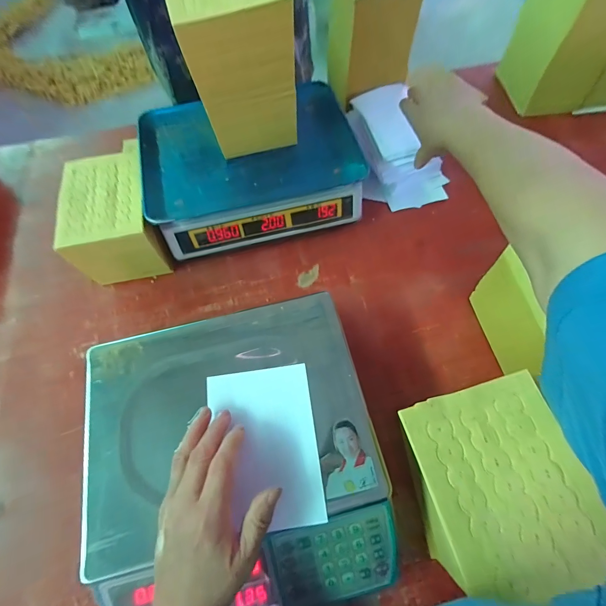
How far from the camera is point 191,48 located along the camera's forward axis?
0.32m

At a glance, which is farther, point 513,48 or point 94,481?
point 513,48

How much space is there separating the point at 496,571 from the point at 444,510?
1.90 inches

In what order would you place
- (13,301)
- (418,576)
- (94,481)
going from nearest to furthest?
(94,481) → (418,576) → (13,301)

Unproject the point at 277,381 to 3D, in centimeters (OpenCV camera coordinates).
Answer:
(-2.9, 8.7, 35.0)

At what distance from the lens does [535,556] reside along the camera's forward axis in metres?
0.23

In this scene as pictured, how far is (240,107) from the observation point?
0.41 m

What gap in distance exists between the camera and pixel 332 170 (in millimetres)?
476

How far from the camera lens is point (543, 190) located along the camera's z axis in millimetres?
239

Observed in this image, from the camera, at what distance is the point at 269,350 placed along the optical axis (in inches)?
14.38

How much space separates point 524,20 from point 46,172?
1.01m

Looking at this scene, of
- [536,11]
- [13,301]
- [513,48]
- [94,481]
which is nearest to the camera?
[94,481]

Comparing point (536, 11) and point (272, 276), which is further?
point (536, 11)

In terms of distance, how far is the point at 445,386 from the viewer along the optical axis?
17.40 inches

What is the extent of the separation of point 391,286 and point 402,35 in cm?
42.4

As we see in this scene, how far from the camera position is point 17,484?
408 millimetres

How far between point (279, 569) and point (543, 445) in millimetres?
274

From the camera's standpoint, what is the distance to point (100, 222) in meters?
0.43

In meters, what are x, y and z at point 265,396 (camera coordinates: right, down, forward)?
(-0.041, 0.102, 0.343)

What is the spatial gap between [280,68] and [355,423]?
410 millimetres

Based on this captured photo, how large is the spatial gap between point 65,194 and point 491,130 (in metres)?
0.55

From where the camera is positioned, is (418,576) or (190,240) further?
(190,240)

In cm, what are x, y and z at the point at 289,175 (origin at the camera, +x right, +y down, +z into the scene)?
(-2.1, -19.5, 48.0)
